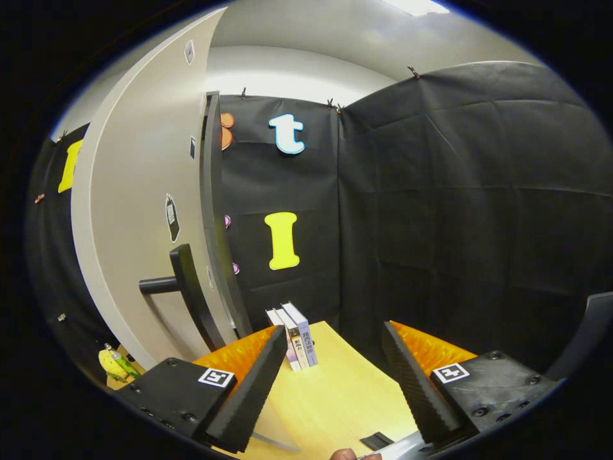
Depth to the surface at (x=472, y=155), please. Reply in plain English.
It's roughly 0.460 m from the lens.
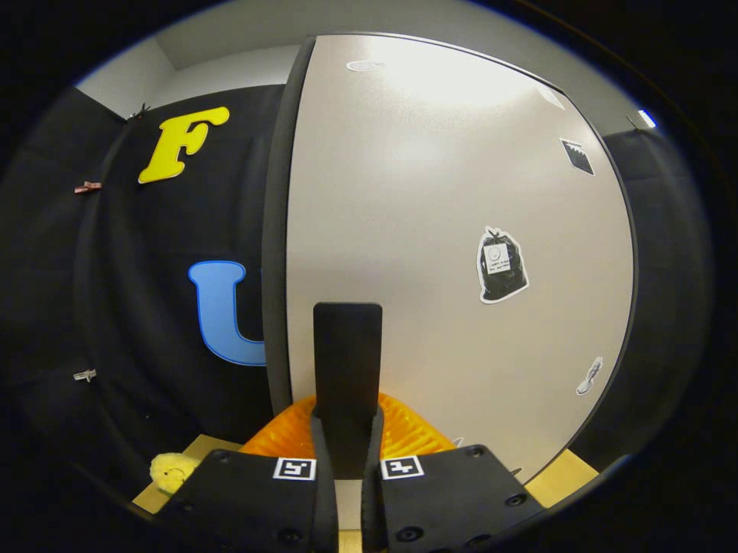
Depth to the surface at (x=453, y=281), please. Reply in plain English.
It's roughly 0.146 m from the lens.
